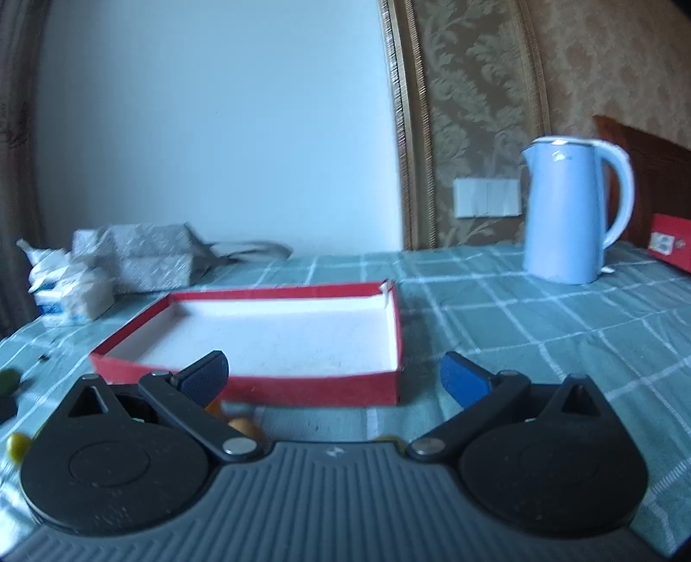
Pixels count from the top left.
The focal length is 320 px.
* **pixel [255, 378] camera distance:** 0.228 m
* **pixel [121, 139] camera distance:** 0.740 m
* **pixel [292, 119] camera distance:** 0.726 m
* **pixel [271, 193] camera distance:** 0.783 m
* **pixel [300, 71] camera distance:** 0.686 m
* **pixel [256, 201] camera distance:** 0.791 m
